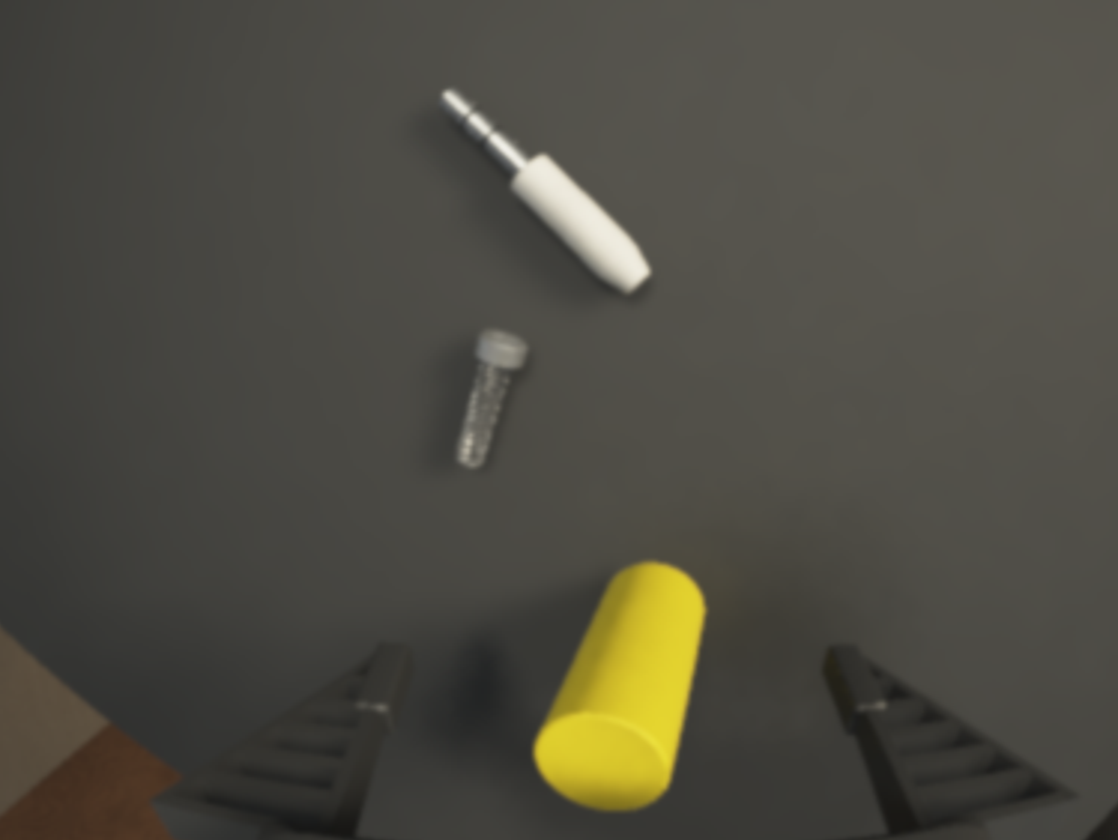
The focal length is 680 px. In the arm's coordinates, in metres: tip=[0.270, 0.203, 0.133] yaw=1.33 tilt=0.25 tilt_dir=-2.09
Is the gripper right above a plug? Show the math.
Plug: pixel (554, 198)
Going straight down, the gripper lands at: (653, 572)
Gap right in the picture ≈ -0.024 m
Gap up in the picture ≈ 0.096 m
Picture right, in the arm's axes = (cos(yaw), sin(yaw)) = (cos(1.33), sin(1.33)) = (0.238, 0.971)
Picture up, in the arm's axes = (-sin(yaw), cos(yaw)) = (-0.971, 0.238)
Move = gap right · picture right + gap up · picture up = -0.024 · (0.238, 0.971) + 0.096 · (-0.971, 0.238) = (-0.099, 0.000) m
New position = tip + move = (0.270, 0.203) + (-0.099, 0.000) = (0.171, 0.203) m
Distance to move = √((-0.099)² + 0.000²) = 0.099 m
Lined up (within 0.02 m)? 0.099 ≥ 0.02, so no
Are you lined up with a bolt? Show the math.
Bolt: pixel (488, 393)
Going straight down, the gripper lands at: (653, 572)
Gap right in the picture ≈ -0.042 m
Gap up in the picture ≈ 0.048 m
Picture right, in the arm's axes = (cos(yaw), sin(yaw)) = (cos(1.33), sin(1.33)) = (0.238, 0.971)
Picture up, in the arm's axes = (-sin(yaw), cos(yaw)) = (-0.971, 0.238)
Move = gap right · picture right + gap up · picture up = -0.042 · (0.238, 0.971) + 0.048 · (-0.971, 0.238) = (-0.057, -0.029) m
New position = tip + move = (0.270, 0.203) + (-0.057, -0.029) = (0.213, 0.174) m
Distance to move = √((-0.057)² + (-0.029)²) = 0.064 m
Lined up (within 0.02 m)? 0.064 ≥ 0.02, so no
